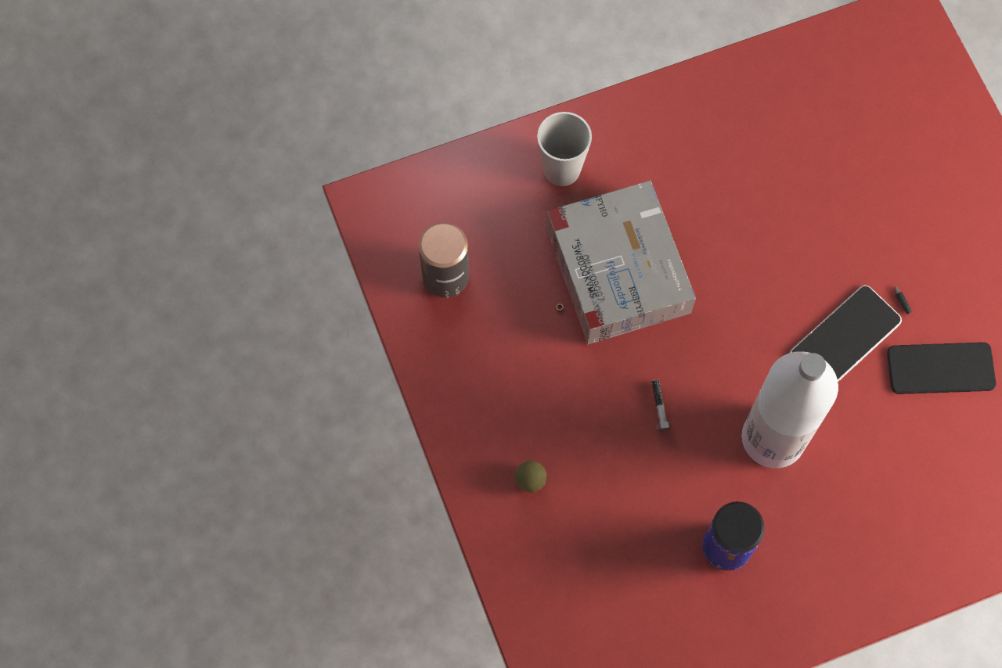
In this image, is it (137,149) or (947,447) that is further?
(137,149)

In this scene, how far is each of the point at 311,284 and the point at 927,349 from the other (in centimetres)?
139.6

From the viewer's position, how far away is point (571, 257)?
234.1 cm

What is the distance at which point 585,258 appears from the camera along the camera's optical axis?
2.341m

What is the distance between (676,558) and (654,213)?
0.478 m

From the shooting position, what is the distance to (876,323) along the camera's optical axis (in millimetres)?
2366

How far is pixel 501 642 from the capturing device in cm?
222.5

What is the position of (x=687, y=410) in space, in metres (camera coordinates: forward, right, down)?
(2.332, 0.257, 0.105)

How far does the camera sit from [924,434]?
7.613 ft

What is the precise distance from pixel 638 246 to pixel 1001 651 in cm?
127.0

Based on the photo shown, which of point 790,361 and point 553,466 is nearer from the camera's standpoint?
point 790,361

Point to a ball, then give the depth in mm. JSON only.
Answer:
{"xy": [530, 476], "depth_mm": 2257}

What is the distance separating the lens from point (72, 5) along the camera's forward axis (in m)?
3.565

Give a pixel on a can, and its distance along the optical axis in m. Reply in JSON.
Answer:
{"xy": [733, 536], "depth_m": 2.149}

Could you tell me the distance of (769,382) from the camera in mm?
2097

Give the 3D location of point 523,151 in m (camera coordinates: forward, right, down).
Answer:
(2.464, 0.032, -0.265)

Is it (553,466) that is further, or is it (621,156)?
(621,156)

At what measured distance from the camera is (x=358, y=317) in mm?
3331

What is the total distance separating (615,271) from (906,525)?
519 mm
